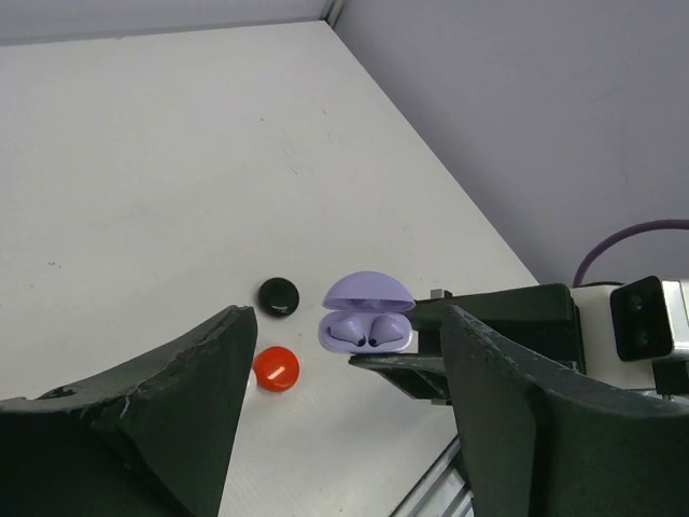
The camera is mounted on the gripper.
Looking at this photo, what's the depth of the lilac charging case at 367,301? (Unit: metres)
The camera is 0.212 metres from the lilac charging case.
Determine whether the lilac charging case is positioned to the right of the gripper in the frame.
Yep.
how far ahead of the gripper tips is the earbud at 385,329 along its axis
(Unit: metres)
0.031 metres.
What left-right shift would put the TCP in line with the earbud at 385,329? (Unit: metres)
Estimate: 0.020 metres right.
